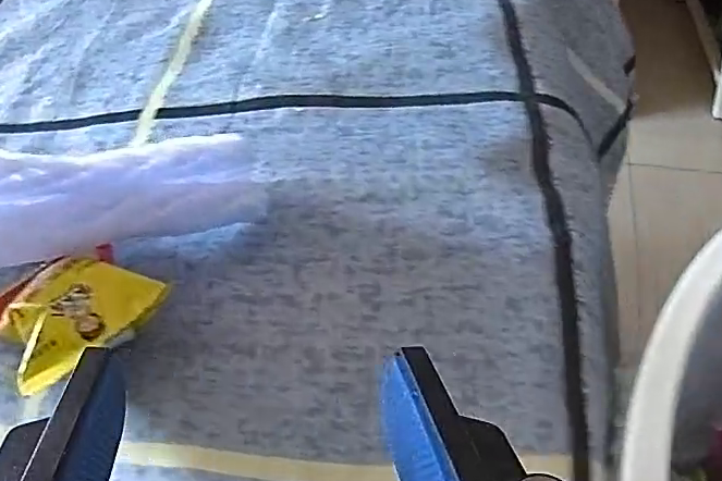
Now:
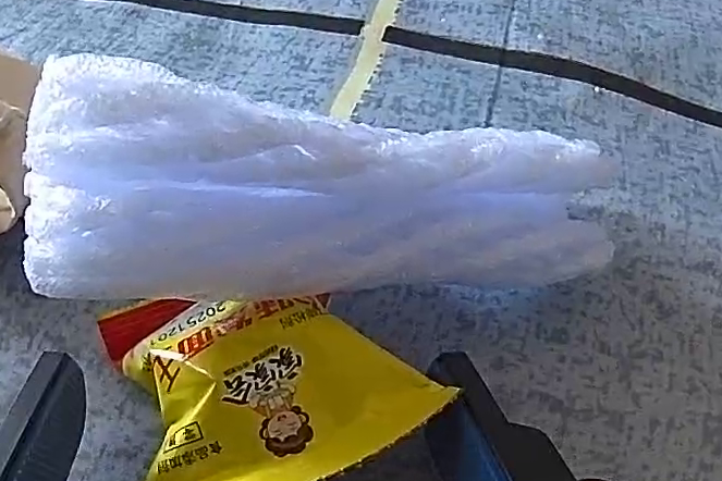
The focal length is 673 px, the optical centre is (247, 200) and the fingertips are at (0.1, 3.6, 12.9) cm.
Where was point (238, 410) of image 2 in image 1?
[61, 319]
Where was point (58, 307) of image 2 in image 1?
out of view
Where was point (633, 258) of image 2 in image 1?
[312, 205]
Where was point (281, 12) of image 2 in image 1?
[91, 117]
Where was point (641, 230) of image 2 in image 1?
[315, 186]
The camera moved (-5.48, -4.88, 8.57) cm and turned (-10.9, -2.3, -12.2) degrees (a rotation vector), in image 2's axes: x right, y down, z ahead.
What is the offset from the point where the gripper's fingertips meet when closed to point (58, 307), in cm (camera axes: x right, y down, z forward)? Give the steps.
Same point in image 1: out of view, so can't triangulate
Estimated depth ≈ 14.8 cm
Right of the camera ≈ -4.3 cm
Down from the camera ≈ 2.4 cm
From the fingertips = (right, down, depth) - fingertips = (-4.3, 2.4, 14.8) - (0.1, 3.6, 12.9) = (-4.4, -1.2, 1.9) cm
Between the fingers? no
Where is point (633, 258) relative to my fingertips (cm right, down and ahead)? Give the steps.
Same point in image 1: (312, 205)
Lens distortion: too large to triangulate
Estimated depth ≈ 13.6 cm
Right of the camera ≈ 8.9 cm
Down from the camera ≈ 1.3 cm
From the fingertips = (right, down, depth) - fingertips = (8.9, 1.3, 13.6) - (0.1, 3.6, 12.9) = (8.8, -2.3, 0.7) cm
Between the fingers? no
